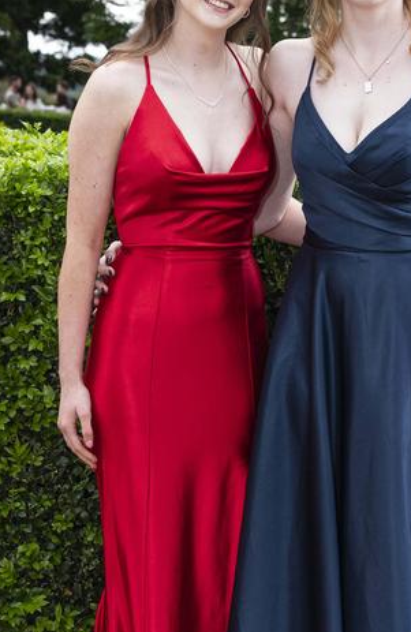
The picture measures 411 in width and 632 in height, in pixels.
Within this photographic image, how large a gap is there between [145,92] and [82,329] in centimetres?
62

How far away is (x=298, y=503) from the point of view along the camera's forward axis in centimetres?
319

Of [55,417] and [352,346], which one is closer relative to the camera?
[352,346]

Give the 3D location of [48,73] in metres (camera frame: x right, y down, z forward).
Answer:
(-3.40, -5.26, 28.28)

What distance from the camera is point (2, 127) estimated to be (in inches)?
176

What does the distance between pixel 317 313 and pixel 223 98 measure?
593 mm

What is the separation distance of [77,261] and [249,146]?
0.52m

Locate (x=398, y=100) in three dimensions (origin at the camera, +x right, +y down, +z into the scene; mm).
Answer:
(461, -515, 3097)

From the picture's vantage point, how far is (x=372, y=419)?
3105 millimetres

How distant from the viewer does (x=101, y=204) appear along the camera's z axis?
10.5 feet

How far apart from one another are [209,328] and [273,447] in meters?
0.34

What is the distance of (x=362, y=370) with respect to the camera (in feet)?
10.2

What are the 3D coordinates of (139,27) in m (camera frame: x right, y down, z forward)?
(-0.17, -0.74, 3.38)

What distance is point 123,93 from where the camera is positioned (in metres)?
3.17

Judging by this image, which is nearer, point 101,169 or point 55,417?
point 101,169

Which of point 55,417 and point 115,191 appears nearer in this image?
point 115,191

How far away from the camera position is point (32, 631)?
3.93 m

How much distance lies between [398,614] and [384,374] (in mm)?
584

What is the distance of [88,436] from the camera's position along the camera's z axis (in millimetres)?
3323

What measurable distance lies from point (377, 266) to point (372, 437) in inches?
16.4

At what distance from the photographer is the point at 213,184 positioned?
3.15m
